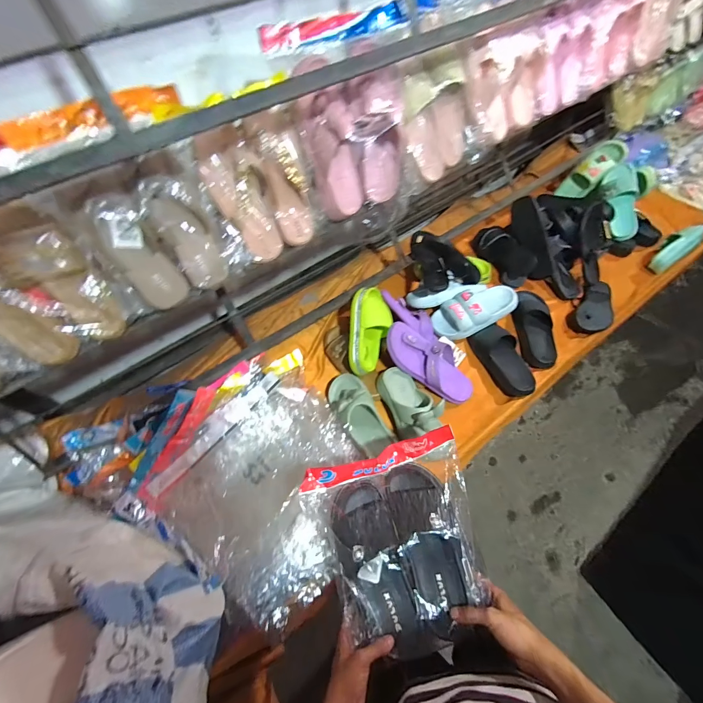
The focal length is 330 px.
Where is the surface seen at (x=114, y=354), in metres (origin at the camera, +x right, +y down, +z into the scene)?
(-0.759, 0.010, 1.046)

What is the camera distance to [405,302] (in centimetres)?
92.6

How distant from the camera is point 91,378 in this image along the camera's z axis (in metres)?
1.001

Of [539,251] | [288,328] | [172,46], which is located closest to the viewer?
[172,46]

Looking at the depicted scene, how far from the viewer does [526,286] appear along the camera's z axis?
104.2 centimetres

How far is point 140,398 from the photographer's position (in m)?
0.924

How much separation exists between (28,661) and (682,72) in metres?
2.411

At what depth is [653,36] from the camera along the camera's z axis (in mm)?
942

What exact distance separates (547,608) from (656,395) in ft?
3.624

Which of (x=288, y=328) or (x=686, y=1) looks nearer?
(x=288, y=328)

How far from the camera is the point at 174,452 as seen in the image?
69.5 cm

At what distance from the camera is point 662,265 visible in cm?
101.5

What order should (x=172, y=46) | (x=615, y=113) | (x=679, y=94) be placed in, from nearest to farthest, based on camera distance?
(x=172, y=46)
(x=615, y=113)
(x=679, y=94)

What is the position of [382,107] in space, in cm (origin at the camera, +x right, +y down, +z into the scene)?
(5.3, -41.4, 55.4)

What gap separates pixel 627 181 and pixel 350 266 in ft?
3.012

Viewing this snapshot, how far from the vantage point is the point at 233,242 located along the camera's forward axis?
1.945 feet

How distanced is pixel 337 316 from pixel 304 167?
0.467 meters

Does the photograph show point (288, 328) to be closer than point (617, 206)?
Yes

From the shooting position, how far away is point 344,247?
115.4cm

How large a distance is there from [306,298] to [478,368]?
0.560 meters

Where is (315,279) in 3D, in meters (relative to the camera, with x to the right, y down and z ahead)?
(-0.120, -0.239, 1.086)

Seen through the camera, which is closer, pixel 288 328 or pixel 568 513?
pixel 288 328

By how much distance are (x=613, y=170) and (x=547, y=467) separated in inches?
43.91
